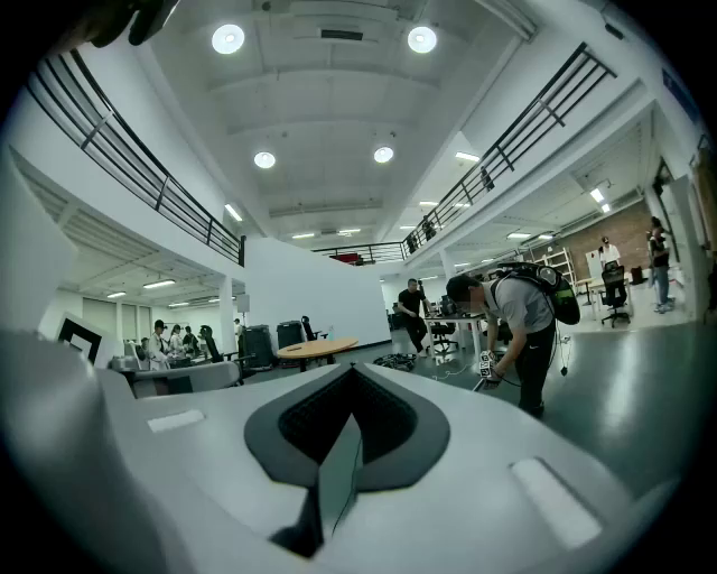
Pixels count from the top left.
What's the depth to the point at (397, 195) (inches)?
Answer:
The depth is 227.6 in.
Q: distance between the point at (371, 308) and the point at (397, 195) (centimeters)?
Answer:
approx 426.2 cm
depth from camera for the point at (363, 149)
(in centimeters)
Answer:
I'd say 419.4 cm.
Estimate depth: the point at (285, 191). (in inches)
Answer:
The point at (285, 191) sits about 207.4 in away.
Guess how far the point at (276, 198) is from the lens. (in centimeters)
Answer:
Close to 554.4 cm.
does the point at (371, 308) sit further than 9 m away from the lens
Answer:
no
